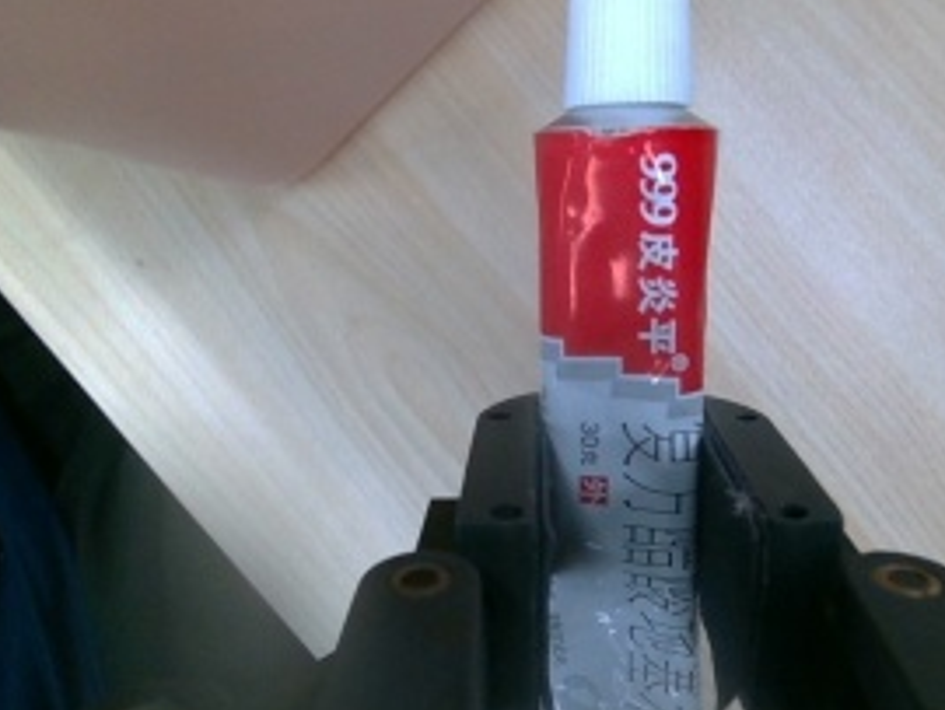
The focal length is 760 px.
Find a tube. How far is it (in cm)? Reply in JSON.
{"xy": [624, 155], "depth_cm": 8.3}
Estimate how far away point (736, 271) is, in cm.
18.1
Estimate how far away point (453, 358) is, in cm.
19.4
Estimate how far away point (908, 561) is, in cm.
7.4
